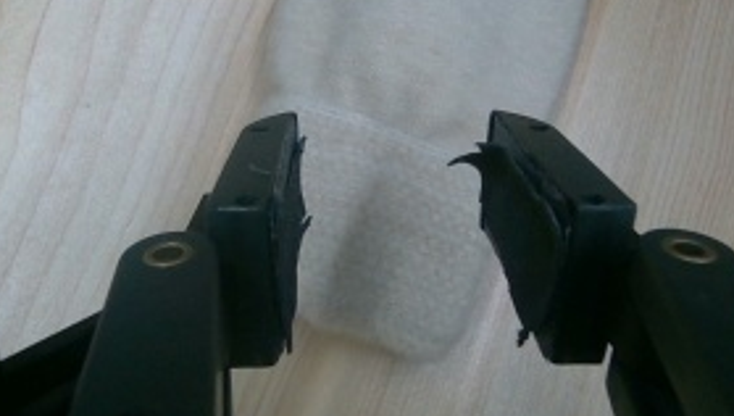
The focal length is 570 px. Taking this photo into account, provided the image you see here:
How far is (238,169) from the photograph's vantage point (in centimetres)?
8.9

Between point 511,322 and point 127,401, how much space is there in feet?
0.437

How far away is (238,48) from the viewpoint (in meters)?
0.175

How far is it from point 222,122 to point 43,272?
6.4 centimetres

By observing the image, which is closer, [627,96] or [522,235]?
[522,235]

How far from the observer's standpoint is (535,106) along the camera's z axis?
0.548 feet

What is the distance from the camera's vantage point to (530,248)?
9.0 centimetres

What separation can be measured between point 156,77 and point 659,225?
0.162 m

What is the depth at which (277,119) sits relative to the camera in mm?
109

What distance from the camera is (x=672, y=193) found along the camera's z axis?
18.4 centimetres

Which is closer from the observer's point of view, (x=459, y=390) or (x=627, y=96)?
(x=459, y=390)

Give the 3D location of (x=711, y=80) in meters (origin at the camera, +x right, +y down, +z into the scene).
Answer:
(0.118, -0.044, 0.195)

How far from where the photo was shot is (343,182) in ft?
0.484

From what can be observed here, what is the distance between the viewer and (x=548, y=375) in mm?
168

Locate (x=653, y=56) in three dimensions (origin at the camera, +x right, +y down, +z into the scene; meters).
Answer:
(0.098, -0.052, 0.193)

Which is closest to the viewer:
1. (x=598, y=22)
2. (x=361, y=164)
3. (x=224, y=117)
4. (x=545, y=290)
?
(x=545, y=290)

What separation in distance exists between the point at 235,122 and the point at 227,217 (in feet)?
0.319

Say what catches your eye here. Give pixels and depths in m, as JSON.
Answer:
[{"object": "cuff", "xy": [382, 261], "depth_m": 0.146}]
